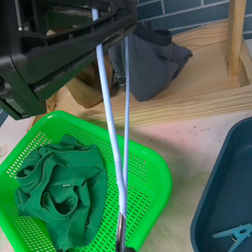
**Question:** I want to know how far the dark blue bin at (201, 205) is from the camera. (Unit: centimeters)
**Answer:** 29.4 cm

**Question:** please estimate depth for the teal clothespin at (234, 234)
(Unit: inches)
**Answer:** 12.4 in

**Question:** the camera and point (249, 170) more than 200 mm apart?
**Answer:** yes

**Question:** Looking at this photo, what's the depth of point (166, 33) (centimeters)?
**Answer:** 61.3 cm

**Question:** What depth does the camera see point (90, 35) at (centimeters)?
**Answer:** 11.0 cm

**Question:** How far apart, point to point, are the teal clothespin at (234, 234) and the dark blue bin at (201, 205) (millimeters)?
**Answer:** 74 mm

